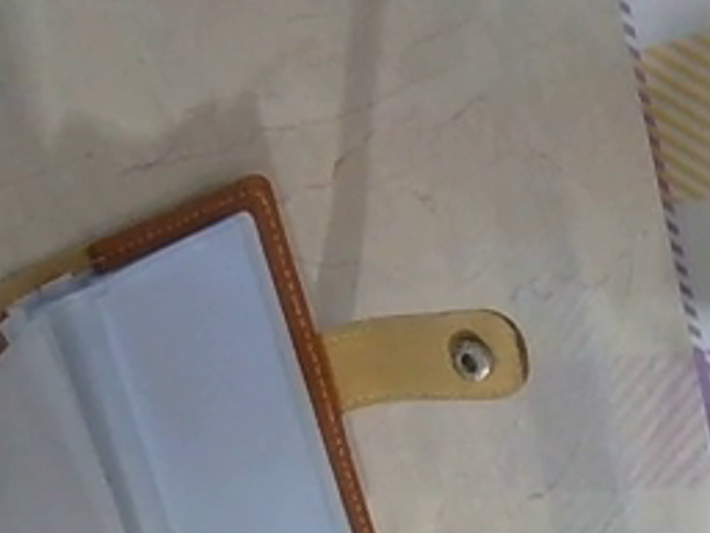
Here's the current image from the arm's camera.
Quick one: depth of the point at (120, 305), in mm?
192 millimeters
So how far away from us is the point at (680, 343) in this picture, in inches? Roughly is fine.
22 inches
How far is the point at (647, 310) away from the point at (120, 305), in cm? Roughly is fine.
37 centimeters
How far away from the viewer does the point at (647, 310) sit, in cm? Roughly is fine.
52 centimeters
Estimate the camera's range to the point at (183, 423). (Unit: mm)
202 millimeters
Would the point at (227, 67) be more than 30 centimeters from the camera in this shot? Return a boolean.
false
